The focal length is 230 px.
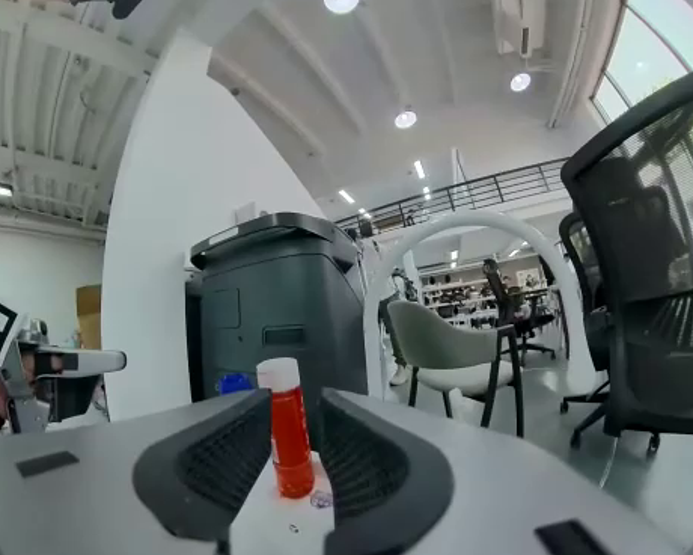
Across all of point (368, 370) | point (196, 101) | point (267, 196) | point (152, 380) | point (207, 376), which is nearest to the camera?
point (368, 370)

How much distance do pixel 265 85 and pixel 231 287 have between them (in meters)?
4.944

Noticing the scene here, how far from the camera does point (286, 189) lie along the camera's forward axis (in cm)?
286.9

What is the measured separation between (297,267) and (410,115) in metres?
5.508

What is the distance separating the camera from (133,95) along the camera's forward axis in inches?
36.99

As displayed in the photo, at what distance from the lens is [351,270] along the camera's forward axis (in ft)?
2.246

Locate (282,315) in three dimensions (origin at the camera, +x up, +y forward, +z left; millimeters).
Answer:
(-98, 558, 161)

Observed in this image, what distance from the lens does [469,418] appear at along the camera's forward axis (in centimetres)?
77.6

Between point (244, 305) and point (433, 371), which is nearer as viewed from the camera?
point (244, 305)

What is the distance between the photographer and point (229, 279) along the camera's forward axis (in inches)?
24.85

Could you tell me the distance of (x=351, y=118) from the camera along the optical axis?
15.430 ft

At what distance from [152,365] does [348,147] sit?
6036 mm

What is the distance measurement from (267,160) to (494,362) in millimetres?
2975

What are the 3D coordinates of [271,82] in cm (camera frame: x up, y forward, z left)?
(383.6, 350.3, 126.6)

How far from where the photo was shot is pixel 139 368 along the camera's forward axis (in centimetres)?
45.8

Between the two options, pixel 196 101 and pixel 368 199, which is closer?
pixel 196 101

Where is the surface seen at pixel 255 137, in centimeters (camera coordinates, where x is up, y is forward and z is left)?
(177.8, 246.2, 107.8)

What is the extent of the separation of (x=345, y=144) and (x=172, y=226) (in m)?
5.710

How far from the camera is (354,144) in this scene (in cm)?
529.5

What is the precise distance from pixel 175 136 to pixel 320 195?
18.753ft

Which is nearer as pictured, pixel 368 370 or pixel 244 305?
pixel 368 370

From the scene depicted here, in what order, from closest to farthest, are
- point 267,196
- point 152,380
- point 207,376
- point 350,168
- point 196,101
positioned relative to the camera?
point 152,380, point 207,376, point 196,101, point 267,196, point 350,168

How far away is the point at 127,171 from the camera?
0.489m
